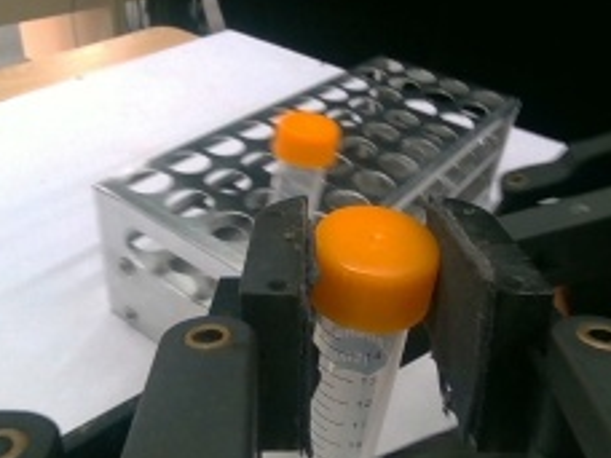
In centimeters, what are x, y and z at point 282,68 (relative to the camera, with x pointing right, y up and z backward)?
(-2.2, 15.5, -56.3)

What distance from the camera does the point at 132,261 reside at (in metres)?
0.251

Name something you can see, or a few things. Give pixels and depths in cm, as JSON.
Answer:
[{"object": "orange cap", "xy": [371, 271], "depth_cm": 9.5}]

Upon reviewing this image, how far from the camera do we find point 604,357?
6.7 cm

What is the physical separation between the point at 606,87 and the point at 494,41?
21.1 centimetres

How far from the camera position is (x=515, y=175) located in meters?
0.163

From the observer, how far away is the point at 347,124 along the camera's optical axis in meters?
0.310

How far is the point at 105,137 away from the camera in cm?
42.1

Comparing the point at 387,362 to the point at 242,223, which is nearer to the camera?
the point at 387,362

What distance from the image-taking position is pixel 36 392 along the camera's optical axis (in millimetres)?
243

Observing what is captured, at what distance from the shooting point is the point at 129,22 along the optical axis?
1.800 m

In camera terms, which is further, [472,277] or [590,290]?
[590,290]

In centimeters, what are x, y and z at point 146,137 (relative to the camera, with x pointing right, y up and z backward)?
(-11.7, 6.7, -42.7)

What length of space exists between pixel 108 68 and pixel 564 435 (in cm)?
52.3

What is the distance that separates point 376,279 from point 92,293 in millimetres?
233

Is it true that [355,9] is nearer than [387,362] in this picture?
No

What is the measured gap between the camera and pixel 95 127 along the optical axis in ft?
1.414

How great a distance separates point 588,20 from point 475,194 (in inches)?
28.71
